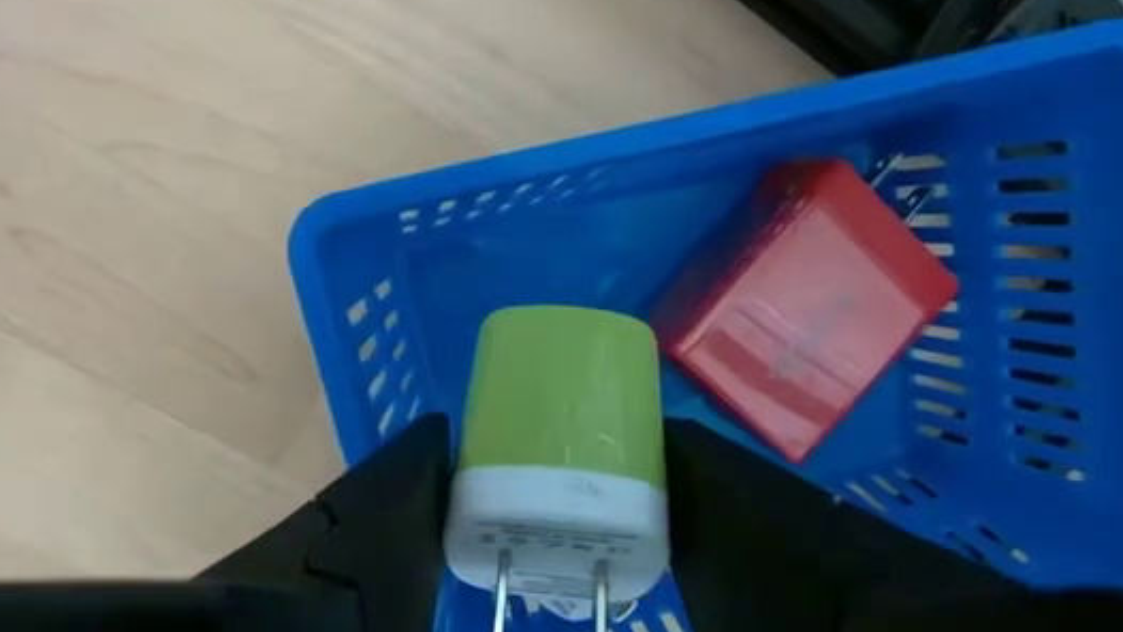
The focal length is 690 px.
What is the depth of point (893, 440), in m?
0.187
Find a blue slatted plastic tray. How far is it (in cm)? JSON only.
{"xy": [993, 340], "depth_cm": 15.6}
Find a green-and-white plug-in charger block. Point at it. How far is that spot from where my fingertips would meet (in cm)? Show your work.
Where the fingertips would meet: pixel (548, 440), depth: about 10.9 cm
Green-and-white plug-in charger block: pixel (558, 445), depth: about 8.4 cm
Ahead = object depth - fingertip depth = 8.4 - 10.9 = -2.5 cm
Right of the fingertips: about -0.1 cm
Down from the fingertips: about -0.4 cm
Distance = sqrt(ahead^2 + right^2 + down^2) = sqrt((-2.5)^2 + (-0.1)^2 + (-0.4)^2) = 2.5 cm
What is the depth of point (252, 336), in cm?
16.2
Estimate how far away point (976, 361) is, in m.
0.162
